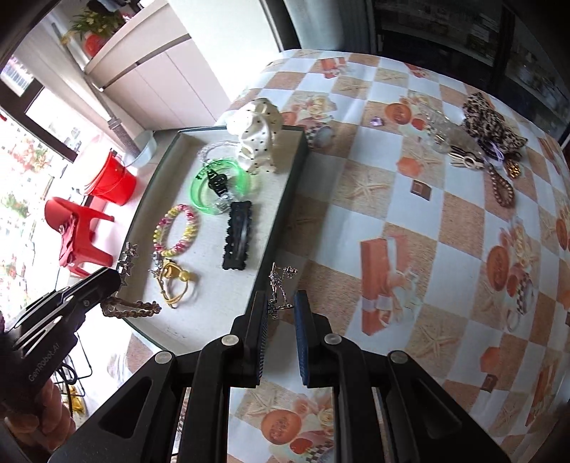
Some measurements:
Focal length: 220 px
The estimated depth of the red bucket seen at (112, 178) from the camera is 42 inches.
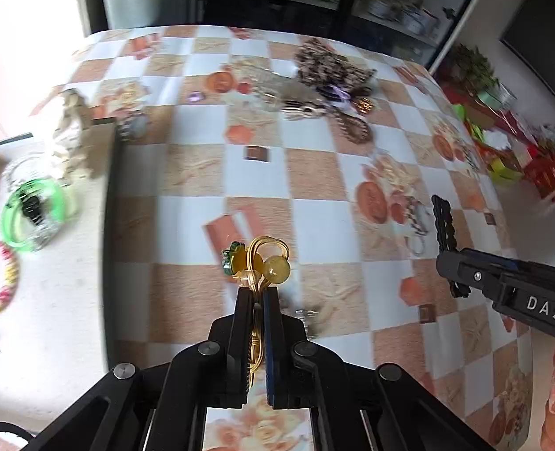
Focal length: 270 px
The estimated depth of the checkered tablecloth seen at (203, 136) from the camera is 11 inches.
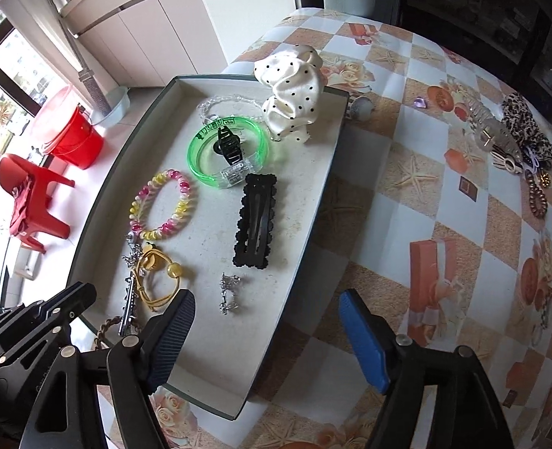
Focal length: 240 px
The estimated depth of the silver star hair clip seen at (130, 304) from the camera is 7 inches.
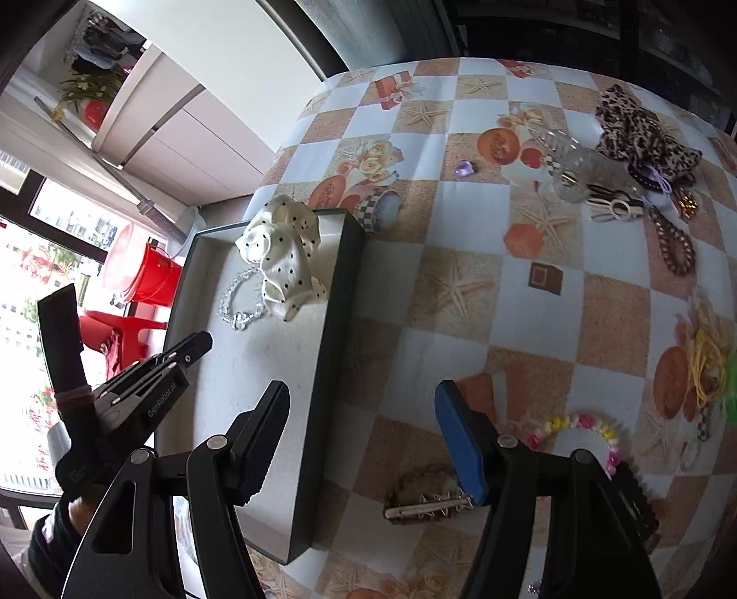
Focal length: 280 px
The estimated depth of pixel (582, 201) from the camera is 6 inches.
